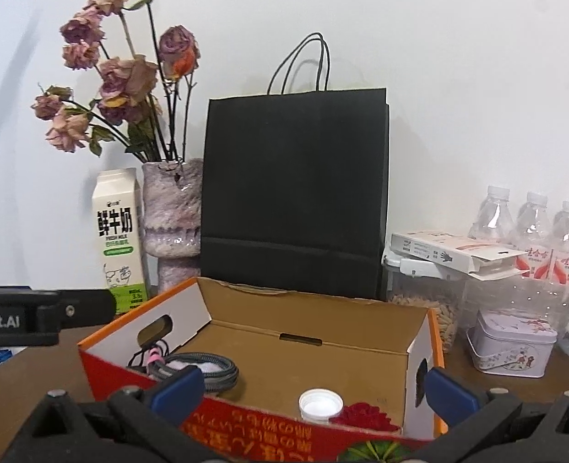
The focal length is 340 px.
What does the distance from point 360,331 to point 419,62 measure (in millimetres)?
399

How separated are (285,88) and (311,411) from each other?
1.522ft

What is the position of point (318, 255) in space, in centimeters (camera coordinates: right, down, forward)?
(4.2, 3.0, 42.0)

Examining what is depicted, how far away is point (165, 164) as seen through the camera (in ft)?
1.546

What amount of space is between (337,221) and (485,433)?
1.166ft

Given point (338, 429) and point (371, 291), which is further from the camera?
point (371, 291)

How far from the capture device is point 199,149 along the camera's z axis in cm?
59.3

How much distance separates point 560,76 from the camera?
1.148 ft

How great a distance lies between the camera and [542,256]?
0.366 metres

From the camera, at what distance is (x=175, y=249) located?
49.2 centimetres

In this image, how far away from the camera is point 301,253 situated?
42.8 centimetres

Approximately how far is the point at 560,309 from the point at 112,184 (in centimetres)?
70.8

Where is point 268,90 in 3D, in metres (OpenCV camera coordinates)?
(-0.031, -0.233, 0.529)

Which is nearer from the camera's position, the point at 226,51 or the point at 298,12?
the point at 298,12

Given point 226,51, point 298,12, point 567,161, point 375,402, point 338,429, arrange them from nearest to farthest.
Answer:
1. point 338,429
2. point 375,402
3. point 567,161
4. point 298,12
5. point 226,51

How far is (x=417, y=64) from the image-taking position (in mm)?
439

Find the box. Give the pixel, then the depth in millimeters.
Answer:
(315, 348), 415 millimeters

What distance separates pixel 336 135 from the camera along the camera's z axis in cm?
39.0
